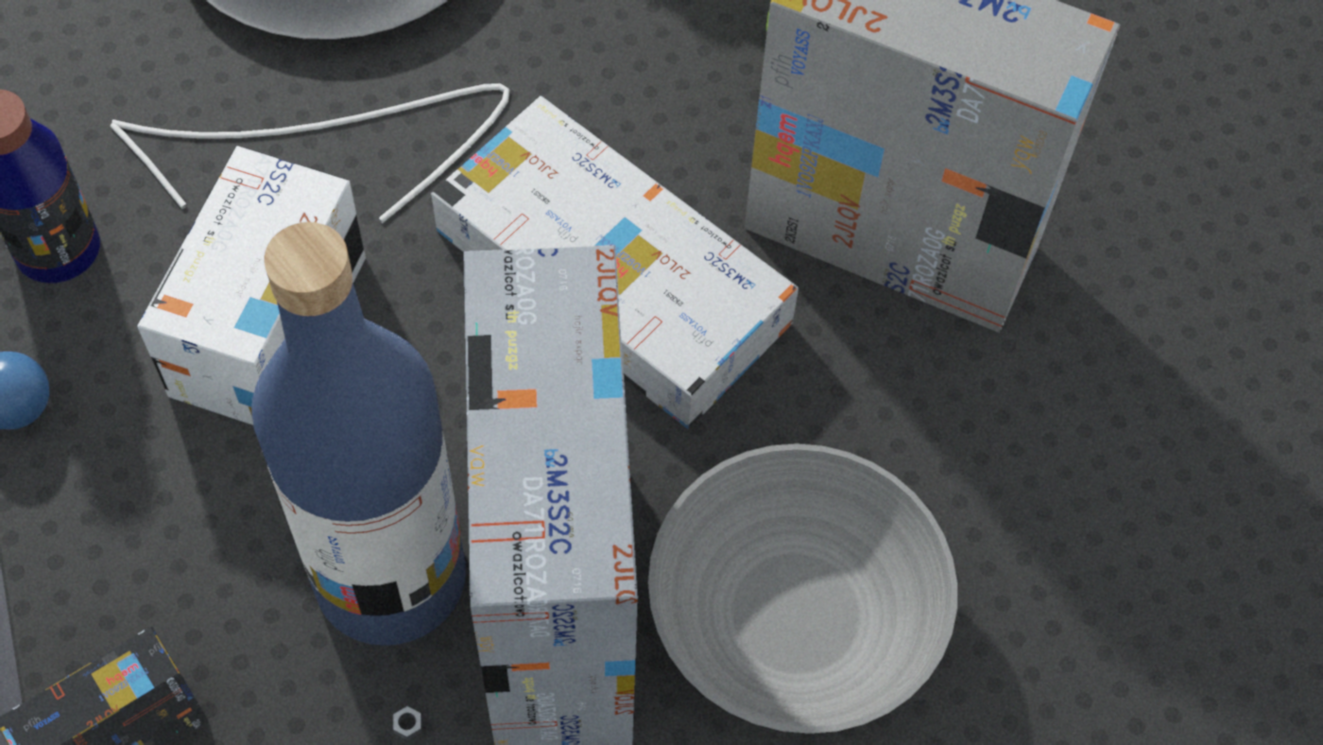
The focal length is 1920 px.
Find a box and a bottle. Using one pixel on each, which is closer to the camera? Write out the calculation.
Box: at (922, 138), depth ≈ 92.2 cm
Bottle: at (356, 450), depth ≈ 76.7 cm
Comparison: 76.7 < 92.2
Answer: bottle
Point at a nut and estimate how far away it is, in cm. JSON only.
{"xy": [405, 714], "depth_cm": 92.0}
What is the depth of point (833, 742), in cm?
92.3
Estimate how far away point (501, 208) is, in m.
1.017
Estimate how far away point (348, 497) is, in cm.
78.8
